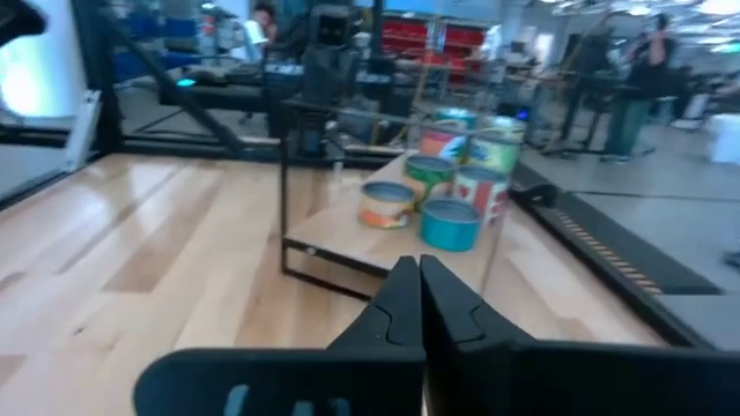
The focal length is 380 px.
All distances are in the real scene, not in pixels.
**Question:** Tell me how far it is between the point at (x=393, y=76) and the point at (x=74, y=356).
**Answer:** approximately 48.1 cm

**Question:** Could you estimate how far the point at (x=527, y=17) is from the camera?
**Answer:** approximately 363.2 cm

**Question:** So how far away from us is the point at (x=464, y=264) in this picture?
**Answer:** approximately 36.6 cm

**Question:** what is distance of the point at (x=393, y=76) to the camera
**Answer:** approximately 54.7 cm

